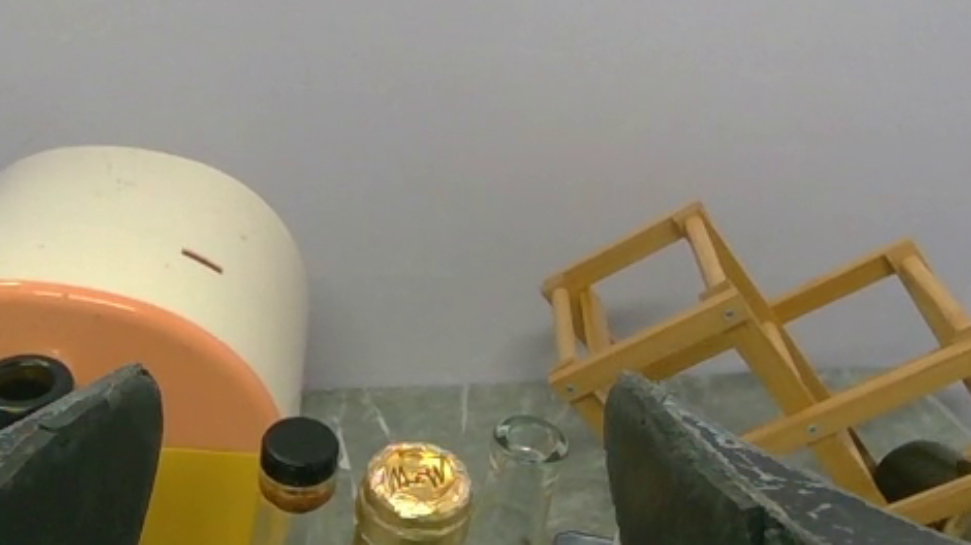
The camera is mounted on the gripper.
To set a sponge in the same half of the image as the black cap at pixel (300, 442), should the robot put it in the right or left half?
Answer:
Left
Is the right half of the image free of the black cap at pixel (300, 442)?
Answer:
Yes
